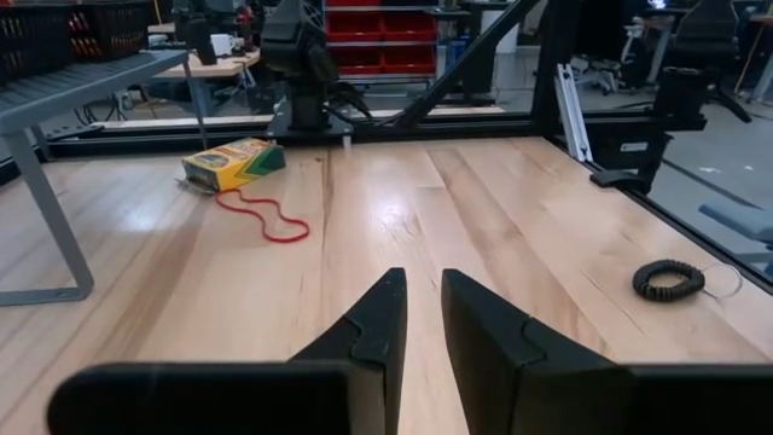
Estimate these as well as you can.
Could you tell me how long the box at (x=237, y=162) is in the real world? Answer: 0.120m.
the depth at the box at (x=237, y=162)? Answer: 0.453m.
